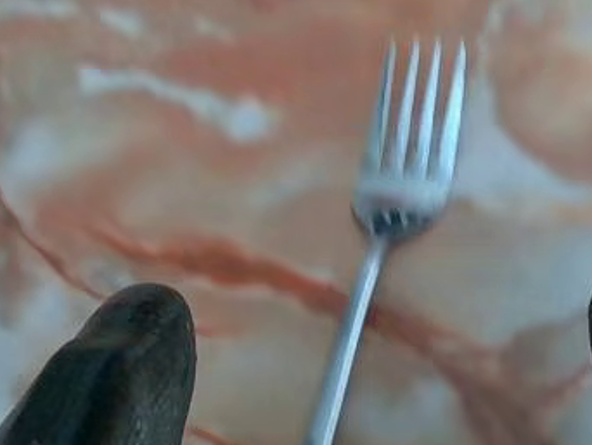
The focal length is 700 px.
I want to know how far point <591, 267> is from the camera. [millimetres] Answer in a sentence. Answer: Looking through the camera, point <591, 267> is about 135 mm away.
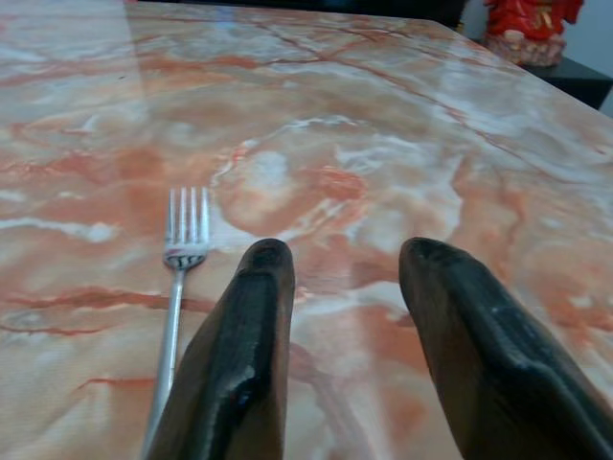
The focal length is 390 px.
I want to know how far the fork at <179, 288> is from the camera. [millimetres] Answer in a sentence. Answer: Looking through the camera, the fork at <179, 288> is about 166 mm away.
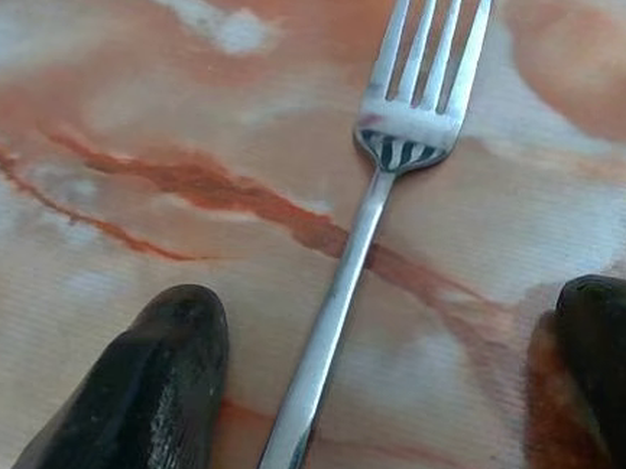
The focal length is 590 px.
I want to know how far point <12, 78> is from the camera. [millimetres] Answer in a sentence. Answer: Looking through the camera, point <12, 78> is about 135 mm away.
